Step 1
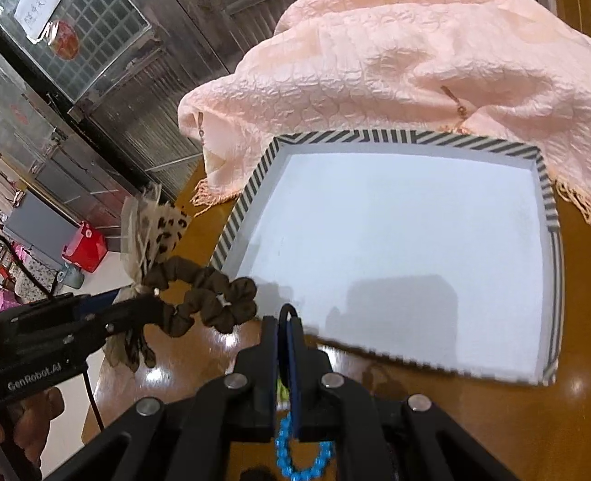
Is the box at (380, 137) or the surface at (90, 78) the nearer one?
the box at (380, 137)
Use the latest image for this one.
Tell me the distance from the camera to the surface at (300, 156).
36.7 cm
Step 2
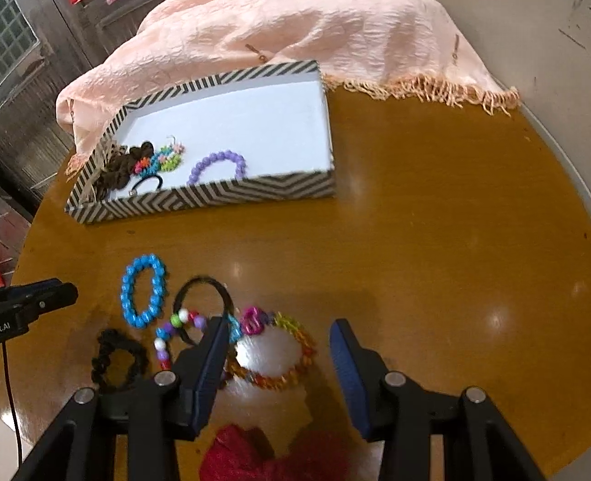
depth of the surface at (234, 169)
28.9 cm
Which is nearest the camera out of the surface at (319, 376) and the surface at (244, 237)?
the surface at (319, 376)
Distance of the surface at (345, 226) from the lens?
23.5 cm
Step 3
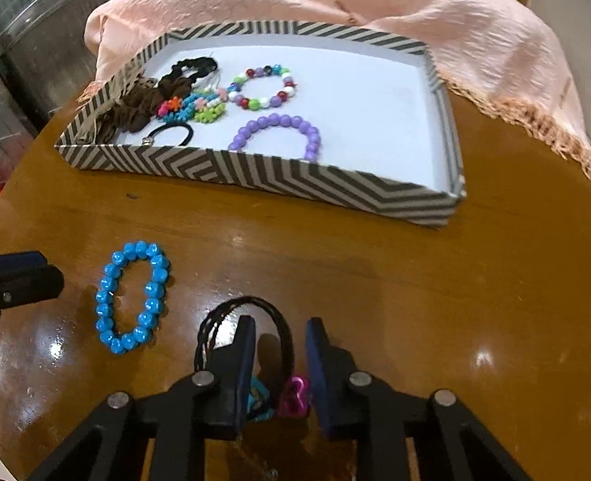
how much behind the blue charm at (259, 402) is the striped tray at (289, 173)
3.8 cm
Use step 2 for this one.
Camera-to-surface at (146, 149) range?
31.2 cm
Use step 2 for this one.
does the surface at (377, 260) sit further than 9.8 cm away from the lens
yes
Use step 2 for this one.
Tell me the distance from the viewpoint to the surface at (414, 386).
6.9 cm
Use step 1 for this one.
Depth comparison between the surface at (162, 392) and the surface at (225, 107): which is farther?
the surface at (225, 107)
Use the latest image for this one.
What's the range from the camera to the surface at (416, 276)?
14.9 cm
